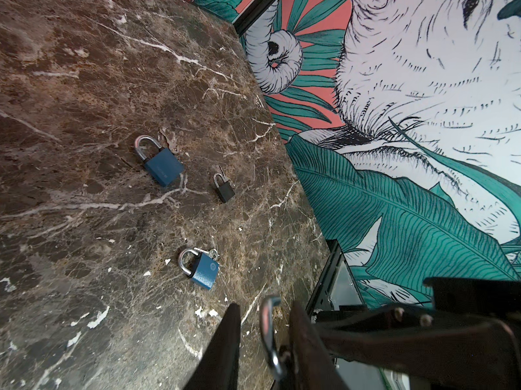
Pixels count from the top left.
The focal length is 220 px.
Question: If you had to point to where the large blue padlock at (162,164) isn't, would you point left or right of centre?
Answer: right

Question: Sideways bump of the small black padlock at (224,188) with the gripper: trailing edge is right or left, camera view?
Answer: right

